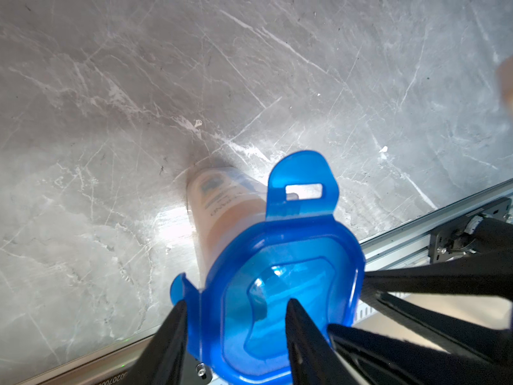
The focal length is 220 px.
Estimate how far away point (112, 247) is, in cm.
21.0
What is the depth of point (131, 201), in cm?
20.5
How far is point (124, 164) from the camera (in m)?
0.195
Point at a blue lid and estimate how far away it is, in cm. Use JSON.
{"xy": [297, 255], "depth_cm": 9.3}
